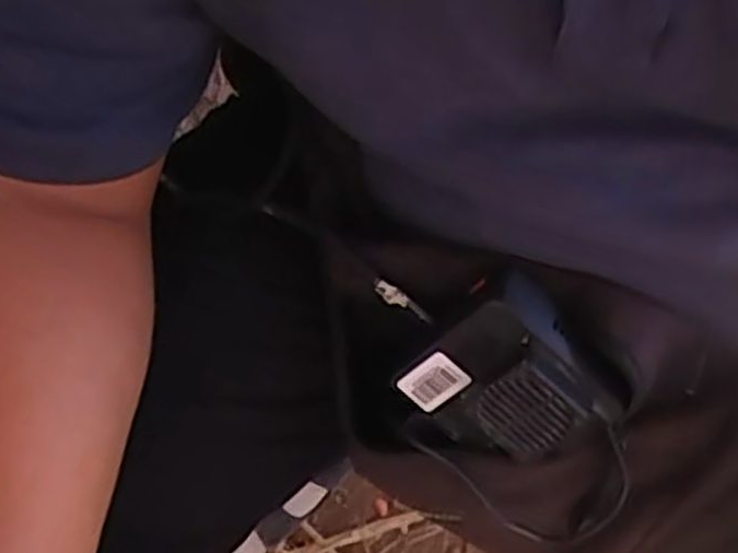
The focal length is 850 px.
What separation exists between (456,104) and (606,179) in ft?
0.22

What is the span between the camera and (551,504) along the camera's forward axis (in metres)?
0.41

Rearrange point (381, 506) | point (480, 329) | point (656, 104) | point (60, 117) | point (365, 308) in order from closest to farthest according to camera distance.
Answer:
point (656, 104) < point (60, 117) < point (480, 329) < point (365, 308) < point (381, 506)

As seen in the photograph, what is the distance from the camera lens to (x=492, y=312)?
1.172 ft

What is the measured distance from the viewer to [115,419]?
0.36 m

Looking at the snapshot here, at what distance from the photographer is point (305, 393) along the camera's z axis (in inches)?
17.22

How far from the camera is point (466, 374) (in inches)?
14.66

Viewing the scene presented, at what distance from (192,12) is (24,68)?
0.217ft

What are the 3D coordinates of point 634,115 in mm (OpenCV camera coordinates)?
(94, -57, 305)

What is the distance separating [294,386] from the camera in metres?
0.43

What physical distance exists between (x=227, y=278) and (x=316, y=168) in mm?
69

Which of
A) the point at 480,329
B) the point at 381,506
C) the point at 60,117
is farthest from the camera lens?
the point at 381,506

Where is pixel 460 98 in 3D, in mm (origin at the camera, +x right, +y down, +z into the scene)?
(34, -67, 320)

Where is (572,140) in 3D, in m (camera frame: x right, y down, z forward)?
(0.077, -0.052, 0.326)

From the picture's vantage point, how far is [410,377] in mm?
382

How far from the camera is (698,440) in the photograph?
35.5cm

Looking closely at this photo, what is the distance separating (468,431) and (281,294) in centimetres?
11.4

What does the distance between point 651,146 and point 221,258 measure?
0.674 ft

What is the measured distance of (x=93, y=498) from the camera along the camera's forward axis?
349mm

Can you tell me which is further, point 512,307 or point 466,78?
point 512,307

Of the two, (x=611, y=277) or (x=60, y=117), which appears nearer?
(x=60, y=117)

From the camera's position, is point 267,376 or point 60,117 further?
point 267,376

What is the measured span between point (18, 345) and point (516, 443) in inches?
8.26
